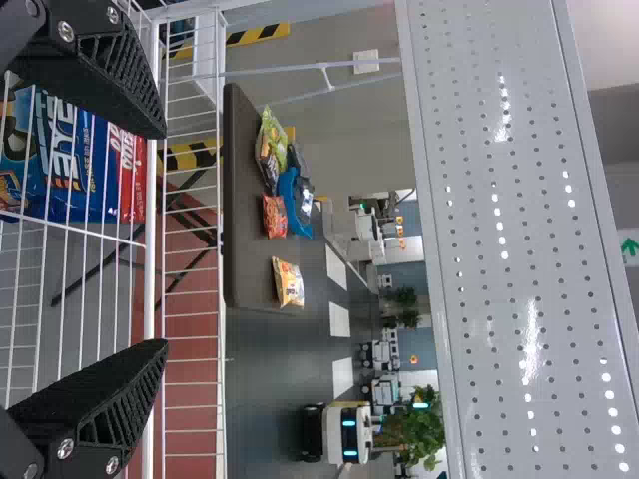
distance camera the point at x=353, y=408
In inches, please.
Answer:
153.0 in from the camera.
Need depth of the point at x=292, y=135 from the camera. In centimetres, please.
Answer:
Roughly 181.5 cm from the viewpoint.
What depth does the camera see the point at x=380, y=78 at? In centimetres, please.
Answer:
It's 166.9 cm away.
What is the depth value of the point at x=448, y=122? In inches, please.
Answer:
Roughly 17.9 in from the viewpoint.
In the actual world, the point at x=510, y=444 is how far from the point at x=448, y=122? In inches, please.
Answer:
I get 13.5 in.
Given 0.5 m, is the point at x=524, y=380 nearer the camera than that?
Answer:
Yes
